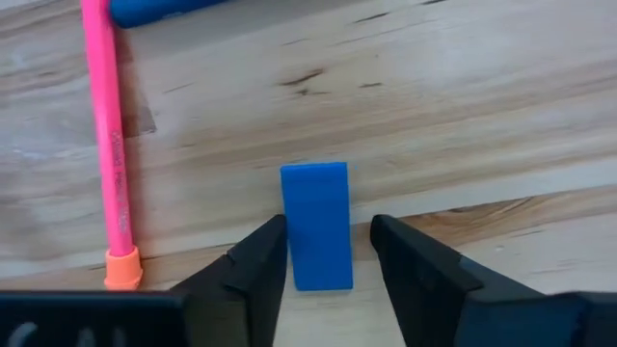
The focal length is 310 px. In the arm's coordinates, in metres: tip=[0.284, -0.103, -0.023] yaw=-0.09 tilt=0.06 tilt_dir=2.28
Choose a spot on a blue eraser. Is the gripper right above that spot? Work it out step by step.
Blue eraser: at (316, 226)
Going straight down, the gripper lands at: (339, 230)
Error right in the image ≈ -0.008 m
Error up in the image ≈ 0.008 m
Image right, in the arm's axes = (cos(yaw), sin(yaw)) = (cos(-0.09), sin(-0.09)) = (0.996, -0.090)
Image up, in the arm's axes = (-sin(yaw), cos(yaw)) = (0.090, 0.996)
Move = error right * image right + error up * image up = -0.008 * (0.996, -0.090) + 0.008 * (0.090, 0.996) = (-0.007, 0.009) m
New position = tip + move = (0.284, -0.103) + (-0.007, 0.009) = (0.277, -0.094) m
Length of the move = sqrt((-0.007)^2 + 0.009^2) = 0.011 m
Lined up (within 0.02 m)? 0.011 < 0.02, so yes
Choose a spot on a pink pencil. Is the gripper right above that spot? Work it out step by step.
Pink pencil: at (109, 145)
Going straight down, the gripper lands at: (339, 230)
Error right in the image ≈ -0.069 m
Error up in the image ≈ 0.033 m
Image right, in the arm's axes = (cos(yaw), sin(yaw)) = (cos(-0.09), sin(-0.09)) = (0.996, -0.090)
Image up, in the arm's axes = (-sin(yaw), cos(yaw)) = (0.090, 0.996)
Move = error right * image right + error up * image up = -0.069 * (0.996, -0.090) + 0.033 * (0.090, 0.996) = (-0.066, 0.039) m
New position = tip + move = (0.284, -0.103) + (-0.066, 0.039) = (0.218, -0.064) m
Length of the move = sqrt((-0.066)^2 + 0.039^2) = 0.077 m
Lined up (within 0.02 m)? 0.077 >= 0.02, so no
